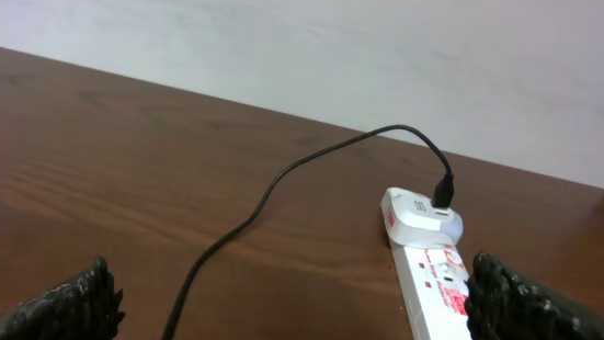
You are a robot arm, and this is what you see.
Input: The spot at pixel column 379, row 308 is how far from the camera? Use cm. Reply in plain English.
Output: In this image, the depth of the spot at pixel column 379, row 308 is roughly 30.5 cm.
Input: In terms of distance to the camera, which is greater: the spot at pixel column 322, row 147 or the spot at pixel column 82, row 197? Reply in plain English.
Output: Of the spot at pixel column 322, row 147 and the spot at pixel column 82, row 197, the more remote from the camera is the spot at pixel column 322, row 147.
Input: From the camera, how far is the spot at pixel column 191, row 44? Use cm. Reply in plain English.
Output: Along the camera's viewing axis, the spot at pixel column 191, row 44 is 56.4 cm out.
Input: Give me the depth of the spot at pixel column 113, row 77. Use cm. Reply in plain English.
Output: The picture puts the spot at pixel column 113, row 77 at a depth of 58.6 cm.
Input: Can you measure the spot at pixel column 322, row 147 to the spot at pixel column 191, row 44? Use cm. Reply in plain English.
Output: The straight-line distance between the spot at pixel column 322, row 147 and the spot at pixel column 191, row 44 is 27.1 cm.
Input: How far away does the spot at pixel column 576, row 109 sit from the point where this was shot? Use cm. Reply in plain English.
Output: Looking through the camera, the spot at pixel column 576, row 109 is about 58.4 cm away.
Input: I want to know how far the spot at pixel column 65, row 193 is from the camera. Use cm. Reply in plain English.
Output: The estimated depth of the spot at pixel column 65, row 193 from the camera is 33.5 cm.
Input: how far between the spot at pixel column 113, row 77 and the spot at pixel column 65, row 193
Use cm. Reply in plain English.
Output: From the spot at pixel column 113, row 77 to the spot at pixel column 65, row 193 it is 32.2 cm.
